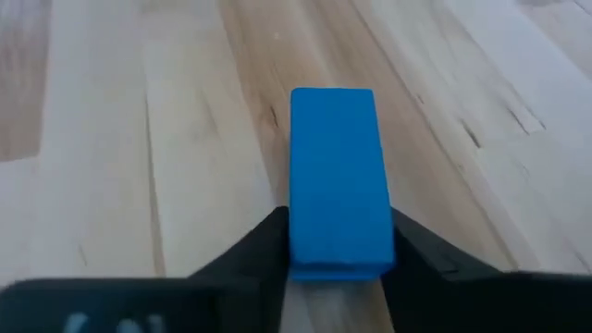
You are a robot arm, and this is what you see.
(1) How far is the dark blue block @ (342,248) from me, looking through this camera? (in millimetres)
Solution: 81 millimetres
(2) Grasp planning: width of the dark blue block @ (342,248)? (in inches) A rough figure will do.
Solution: 1 inch
